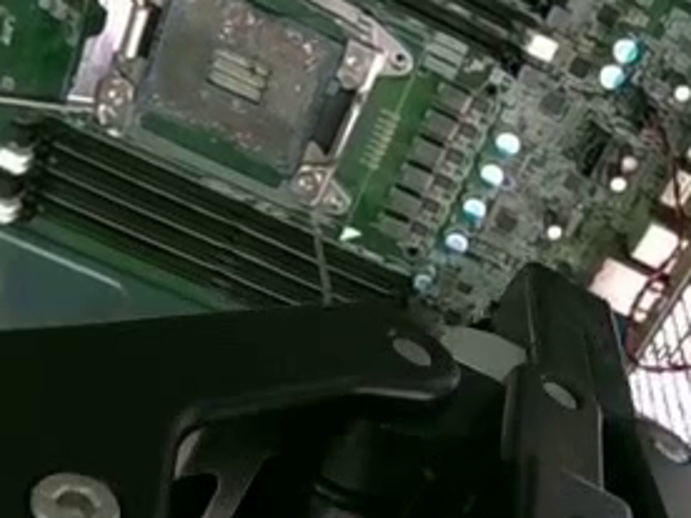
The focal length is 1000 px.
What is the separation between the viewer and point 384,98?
0.351m

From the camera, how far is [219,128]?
36.3 cm

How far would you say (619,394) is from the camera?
12.8 cm

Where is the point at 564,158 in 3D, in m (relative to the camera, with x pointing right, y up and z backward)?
(0.077, 0.035, -0.350)

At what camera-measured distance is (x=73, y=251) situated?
1.292 feet

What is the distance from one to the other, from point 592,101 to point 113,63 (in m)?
0.162

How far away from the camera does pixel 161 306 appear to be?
1.279ft

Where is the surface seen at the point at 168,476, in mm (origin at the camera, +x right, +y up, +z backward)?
(-14, -18, -82)

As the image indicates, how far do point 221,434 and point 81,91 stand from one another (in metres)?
0.285

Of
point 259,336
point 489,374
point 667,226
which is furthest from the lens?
point 667,226

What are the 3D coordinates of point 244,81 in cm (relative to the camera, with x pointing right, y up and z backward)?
(-3.3, 5.9, -35.6)

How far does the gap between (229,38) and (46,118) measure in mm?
75

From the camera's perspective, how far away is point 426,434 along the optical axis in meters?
0.108

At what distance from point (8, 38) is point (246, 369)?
29.8 centimetres

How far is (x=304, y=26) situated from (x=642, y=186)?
0.418 feet

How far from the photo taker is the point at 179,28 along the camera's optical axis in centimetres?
35.1

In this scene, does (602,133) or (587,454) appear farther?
(602,133)

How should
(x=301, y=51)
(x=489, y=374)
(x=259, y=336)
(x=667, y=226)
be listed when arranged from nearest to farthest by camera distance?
(x=259, y=336) → (x=489, y=374) → (x=667, y=226) → (x=301, y=51)

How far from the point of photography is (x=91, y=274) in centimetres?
39.0

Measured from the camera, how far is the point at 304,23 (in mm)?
344

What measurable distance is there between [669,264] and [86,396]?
27.5cm

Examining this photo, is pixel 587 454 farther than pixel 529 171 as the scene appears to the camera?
No

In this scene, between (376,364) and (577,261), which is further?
(577,261)
